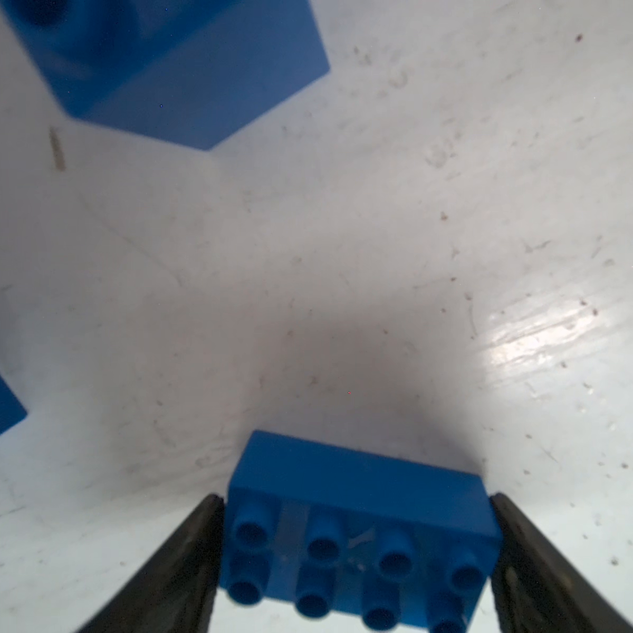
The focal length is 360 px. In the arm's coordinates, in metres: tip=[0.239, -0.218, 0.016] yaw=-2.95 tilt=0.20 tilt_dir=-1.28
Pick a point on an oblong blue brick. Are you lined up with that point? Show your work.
Oblong blue brick: pixel (359, 528)
Going straight down, the gripper lands at: (352, 510)
Gap right in the image ≈ 0.002 m
Gap up in the image ≈ 0.008 m (measured in the arm's xy plane; from this camera angle, the point appears below the landing spot)
Image right, in the arm's axes = (cos(yaw), sin(yaw)) = (cos(-2.95), sin(-2.95)) = (-0.982, -0.190)
Image up, in the arm's axes = (-sin(yaw), cos(yaw)) = (0.190, -0.982)
Move = gap right · image right + gap up · image up = 0.002 · (-0.982, -0.190) + 0.008 · (0.190, -0.982) = (0.000, -0.008) m
New position = tip + move = (0.239, -0.218) + (0.000, -0.008) = (0.239, -0.226) m
Distance to move = √(0.000² + (-0.008)²) = 0.008 m
Lined up (within 0.02 m)? 0.008 < 0.02, so yes
